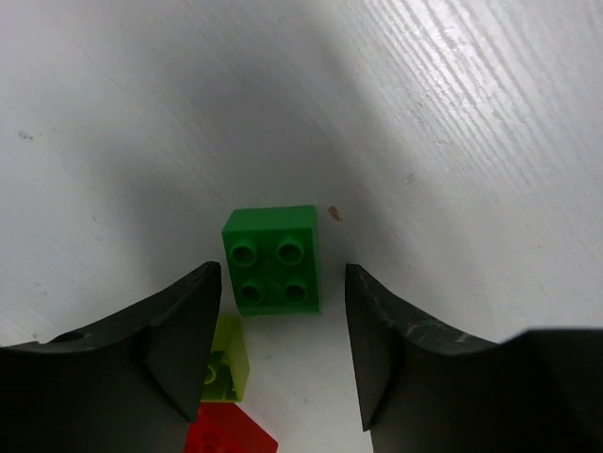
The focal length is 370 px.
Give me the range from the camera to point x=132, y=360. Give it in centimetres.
7.0 cm
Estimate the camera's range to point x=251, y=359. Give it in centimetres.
17.8 cm
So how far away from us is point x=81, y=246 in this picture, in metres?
0.159 m
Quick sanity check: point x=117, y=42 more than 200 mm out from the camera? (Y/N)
N
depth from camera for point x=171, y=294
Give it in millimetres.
105 mm
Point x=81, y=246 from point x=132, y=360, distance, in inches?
4.3 in
